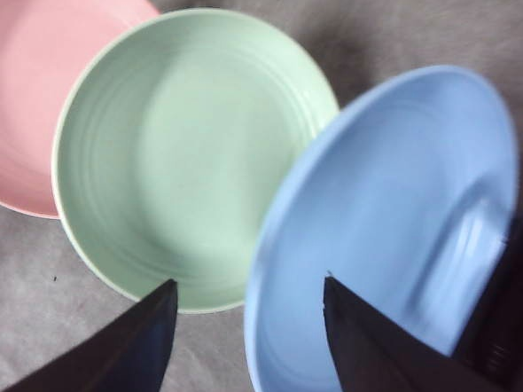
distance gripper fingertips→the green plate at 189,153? 0.167 m
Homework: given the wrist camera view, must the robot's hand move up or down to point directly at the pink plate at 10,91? up
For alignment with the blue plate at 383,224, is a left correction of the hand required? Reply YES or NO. NO
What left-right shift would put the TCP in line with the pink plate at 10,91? 0.186 m left
